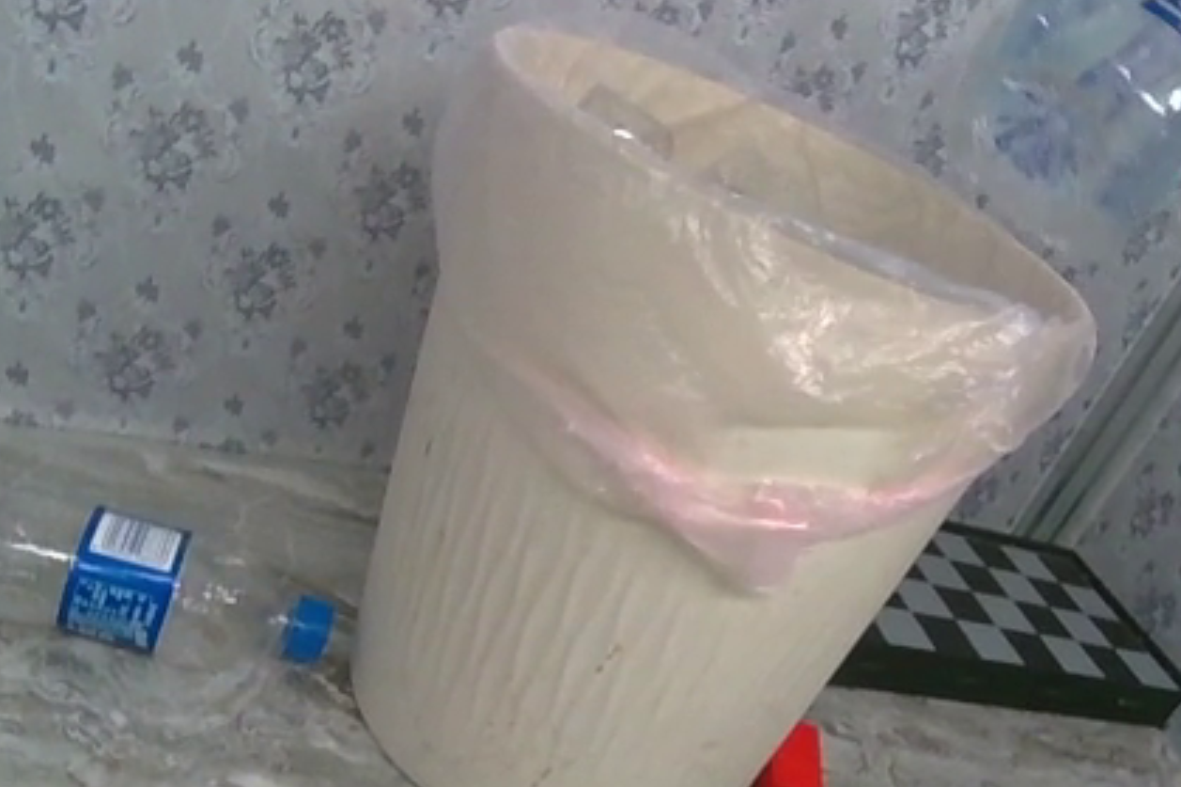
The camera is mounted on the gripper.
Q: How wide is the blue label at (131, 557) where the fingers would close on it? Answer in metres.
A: 0.043m
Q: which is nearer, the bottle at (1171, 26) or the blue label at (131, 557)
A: The bottle
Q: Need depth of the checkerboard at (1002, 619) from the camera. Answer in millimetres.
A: 801mm
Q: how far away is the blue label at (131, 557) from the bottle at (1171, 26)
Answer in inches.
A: 16.8in
